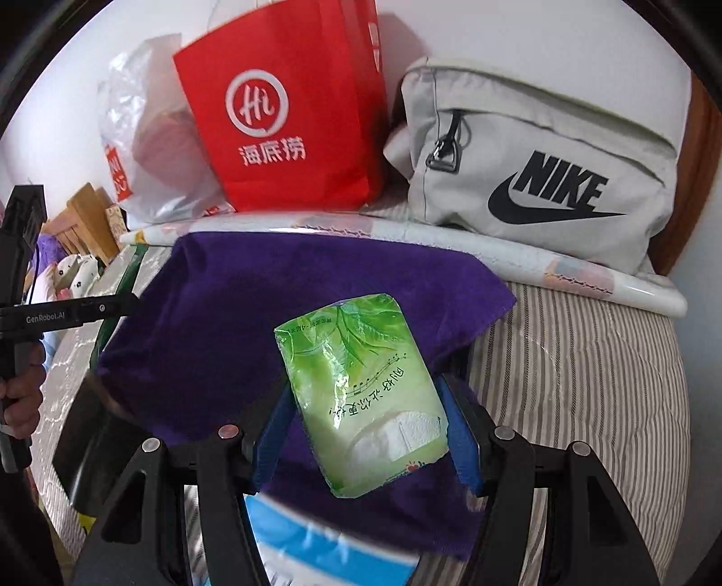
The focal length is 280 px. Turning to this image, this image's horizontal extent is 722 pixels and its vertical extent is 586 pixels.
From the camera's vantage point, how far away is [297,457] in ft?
0.529

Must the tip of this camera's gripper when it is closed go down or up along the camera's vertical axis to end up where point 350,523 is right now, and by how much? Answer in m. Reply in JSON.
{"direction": "down", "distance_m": 0.065}

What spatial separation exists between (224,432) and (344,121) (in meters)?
0.282

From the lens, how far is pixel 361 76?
8.21 inches

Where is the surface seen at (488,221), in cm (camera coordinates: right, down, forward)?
(11.3, -7.9, 23.3)

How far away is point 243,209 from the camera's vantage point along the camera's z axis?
1.213ft

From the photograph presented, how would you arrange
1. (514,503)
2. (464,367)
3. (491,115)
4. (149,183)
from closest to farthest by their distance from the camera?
(514,503)
(464,367)
(491,115)
(149,183)

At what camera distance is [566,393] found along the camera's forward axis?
17.1 cm

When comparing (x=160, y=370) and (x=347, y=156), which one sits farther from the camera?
(x=347, y=156)

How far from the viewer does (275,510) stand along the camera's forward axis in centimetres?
10.0

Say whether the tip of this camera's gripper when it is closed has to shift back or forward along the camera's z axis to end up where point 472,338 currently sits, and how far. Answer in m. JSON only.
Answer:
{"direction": "forward", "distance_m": 0.040}

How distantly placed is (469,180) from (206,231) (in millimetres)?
296

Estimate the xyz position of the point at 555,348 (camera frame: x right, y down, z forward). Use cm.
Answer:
(16.0, 3.6, 19.6)

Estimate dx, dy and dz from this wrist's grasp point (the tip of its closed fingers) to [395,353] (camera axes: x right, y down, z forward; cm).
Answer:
(1.0, -1.7, -1.9)

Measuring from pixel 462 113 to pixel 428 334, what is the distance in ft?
0.659

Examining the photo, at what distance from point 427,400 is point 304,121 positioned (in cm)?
28.4

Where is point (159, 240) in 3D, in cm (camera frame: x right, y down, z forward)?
(-32.8, -10.4, 34.2)

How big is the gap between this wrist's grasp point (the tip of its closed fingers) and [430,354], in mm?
73

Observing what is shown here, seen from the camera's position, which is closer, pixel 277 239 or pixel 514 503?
pixel 514 503

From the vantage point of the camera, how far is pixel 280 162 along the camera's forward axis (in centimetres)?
28.8

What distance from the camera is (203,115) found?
0.245 m

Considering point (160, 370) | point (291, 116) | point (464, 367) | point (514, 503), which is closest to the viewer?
point (514, 503)

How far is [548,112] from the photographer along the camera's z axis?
6.42 inches

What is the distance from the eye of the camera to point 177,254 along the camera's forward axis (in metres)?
0.278

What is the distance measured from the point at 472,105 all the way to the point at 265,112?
0.214 m

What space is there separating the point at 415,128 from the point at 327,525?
31.9 cm
